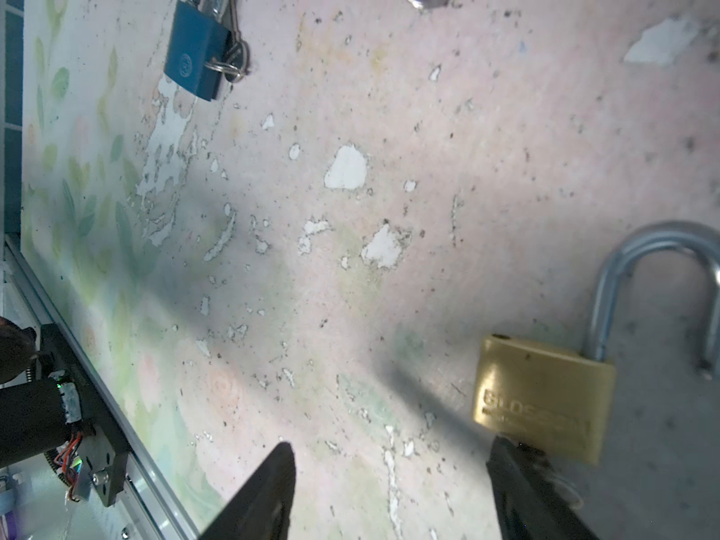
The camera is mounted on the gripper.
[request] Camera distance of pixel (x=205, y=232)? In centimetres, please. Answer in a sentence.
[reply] It's about 19.2 centimetres away.
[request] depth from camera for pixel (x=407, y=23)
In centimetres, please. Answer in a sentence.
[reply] It's 11.1 centimetres away.
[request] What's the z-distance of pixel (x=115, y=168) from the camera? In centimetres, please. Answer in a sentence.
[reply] It's 26.0 centimetres away.
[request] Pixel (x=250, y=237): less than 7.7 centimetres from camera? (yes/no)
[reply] No
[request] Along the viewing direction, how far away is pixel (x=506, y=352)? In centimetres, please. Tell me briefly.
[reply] Somewhere near 8.6 centimetres.
